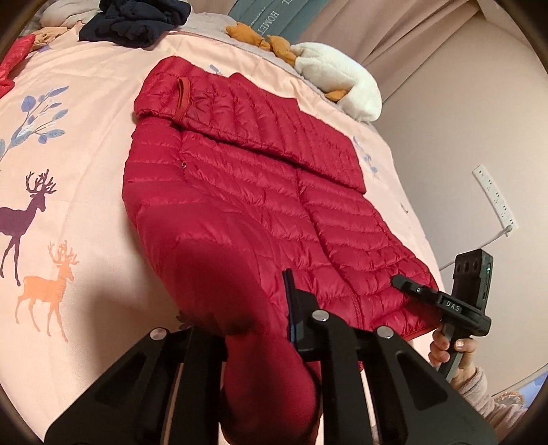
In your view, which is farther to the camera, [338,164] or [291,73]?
[291,73]

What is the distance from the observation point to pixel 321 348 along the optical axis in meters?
0.065

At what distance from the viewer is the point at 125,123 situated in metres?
0.200

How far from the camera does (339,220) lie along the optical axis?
274mm

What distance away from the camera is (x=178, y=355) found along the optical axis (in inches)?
2.52

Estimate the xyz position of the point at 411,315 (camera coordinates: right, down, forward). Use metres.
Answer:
(0.173, 0.115, 0.200)

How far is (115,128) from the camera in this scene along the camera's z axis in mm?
187

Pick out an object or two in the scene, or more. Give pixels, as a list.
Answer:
- dark navy garment (134, 20)
- pink bedspread (79, 144)
- power strip (493, 198)

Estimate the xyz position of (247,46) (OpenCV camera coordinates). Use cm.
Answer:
(-8.7, -62.0, 54.6)

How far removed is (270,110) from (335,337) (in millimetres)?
301

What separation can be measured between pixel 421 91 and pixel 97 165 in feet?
5.811

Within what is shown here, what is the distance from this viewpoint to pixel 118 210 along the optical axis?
15.0 centimetres

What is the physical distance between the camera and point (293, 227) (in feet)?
0.720

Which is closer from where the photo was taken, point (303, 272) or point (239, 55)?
point (303, 272)

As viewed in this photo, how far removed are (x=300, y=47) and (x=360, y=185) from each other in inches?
26.76

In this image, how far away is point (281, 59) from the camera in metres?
0.656

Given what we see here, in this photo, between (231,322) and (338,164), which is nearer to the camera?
(231,322)

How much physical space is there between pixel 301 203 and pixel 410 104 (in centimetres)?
152.9
